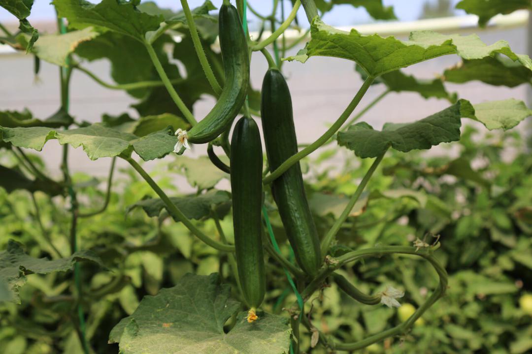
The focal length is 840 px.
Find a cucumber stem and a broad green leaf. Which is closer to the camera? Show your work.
Cucumber stem: at (323, 137), depth ≈ 65.9 cm
Broad green leaf: at (407, 132), depth ≈ 73.3 cm
Comparison: 65.9 < 73.3
Closer: cucumber stem
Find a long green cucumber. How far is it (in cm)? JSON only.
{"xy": [292, 177], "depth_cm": 69.0}
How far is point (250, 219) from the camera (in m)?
0.66
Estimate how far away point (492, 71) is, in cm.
93.5
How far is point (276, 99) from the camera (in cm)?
67.6
